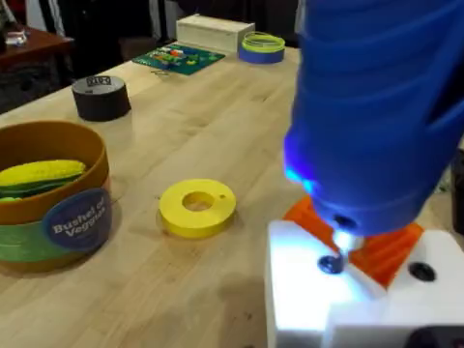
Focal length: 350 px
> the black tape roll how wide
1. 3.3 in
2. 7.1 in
1. 3.3 in
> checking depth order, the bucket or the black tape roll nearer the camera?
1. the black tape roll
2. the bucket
2. the bucket
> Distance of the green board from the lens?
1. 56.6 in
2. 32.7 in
2. 32.7 in
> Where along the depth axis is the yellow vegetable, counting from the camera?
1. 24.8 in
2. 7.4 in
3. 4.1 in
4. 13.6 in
4. 13.6 in
